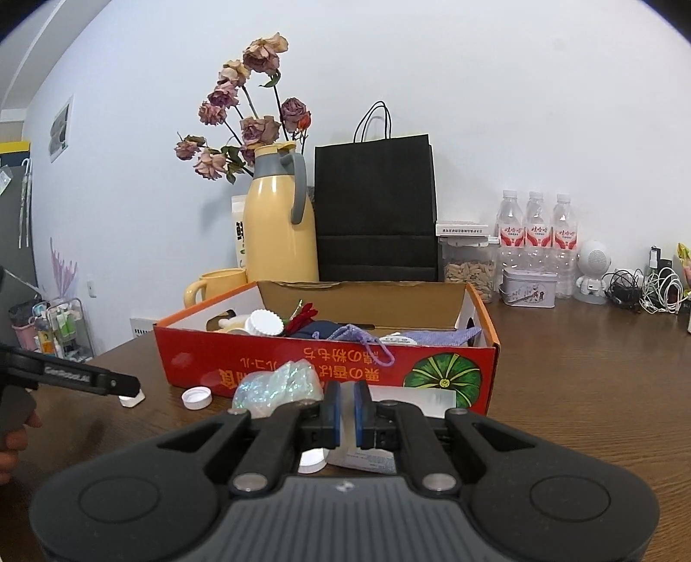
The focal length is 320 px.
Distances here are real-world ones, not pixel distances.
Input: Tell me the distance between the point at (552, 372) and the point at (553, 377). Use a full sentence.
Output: From the point at (552, 372) to the point at (553, 377) it is 0.010 meters.
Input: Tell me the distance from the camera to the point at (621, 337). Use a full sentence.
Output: From the look of it, the point at (621, 337) is 0.358 meters from the camera.
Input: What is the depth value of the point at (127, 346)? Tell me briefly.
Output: The point at (127, 346) is at a depth of 0.440 meters.
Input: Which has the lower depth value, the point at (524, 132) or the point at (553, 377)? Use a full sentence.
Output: Between the point at (524, 132) and the point at (553, 377), the lens is nearest to the point at (553, 377).
